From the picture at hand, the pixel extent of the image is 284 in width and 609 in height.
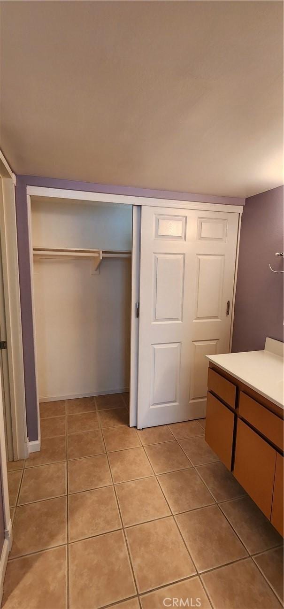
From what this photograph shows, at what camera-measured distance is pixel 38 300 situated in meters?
2.60

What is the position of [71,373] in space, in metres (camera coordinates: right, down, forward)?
(-0.76, 0.75, 2.83)

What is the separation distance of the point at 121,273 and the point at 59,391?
4.78ft

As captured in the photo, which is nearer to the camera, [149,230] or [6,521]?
[6,521]

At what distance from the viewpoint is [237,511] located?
1.61 meters

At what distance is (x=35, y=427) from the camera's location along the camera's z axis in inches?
81.0

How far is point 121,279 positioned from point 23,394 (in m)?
1.44

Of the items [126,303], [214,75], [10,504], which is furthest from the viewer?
[126,303]

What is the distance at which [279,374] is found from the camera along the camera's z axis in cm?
158

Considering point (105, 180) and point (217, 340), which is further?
point (217, 340)

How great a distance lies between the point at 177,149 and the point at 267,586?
2170 millimetres

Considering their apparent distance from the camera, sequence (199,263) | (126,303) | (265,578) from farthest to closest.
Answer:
(126,303) > (199,263) > (265,578)

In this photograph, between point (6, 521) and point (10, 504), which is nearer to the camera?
point (6, 521)

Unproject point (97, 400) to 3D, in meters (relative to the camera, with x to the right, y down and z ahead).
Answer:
(-0.49, 1.06, 2.86)

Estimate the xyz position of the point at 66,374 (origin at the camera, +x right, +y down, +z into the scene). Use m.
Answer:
(-0.81, 0.76, 2.82)

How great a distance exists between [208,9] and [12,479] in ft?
8.14

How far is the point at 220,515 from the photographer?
62.1 inches

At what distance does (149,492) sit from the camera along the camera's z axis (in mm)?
1718

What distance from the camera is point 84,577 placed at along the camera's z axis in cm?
124

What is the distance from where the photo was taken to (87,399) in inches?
113

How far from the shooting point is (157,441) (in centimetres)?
222

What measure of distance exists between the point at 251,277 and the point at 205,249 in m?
0.46

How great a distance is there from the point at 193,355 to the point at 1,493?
5.56 ft
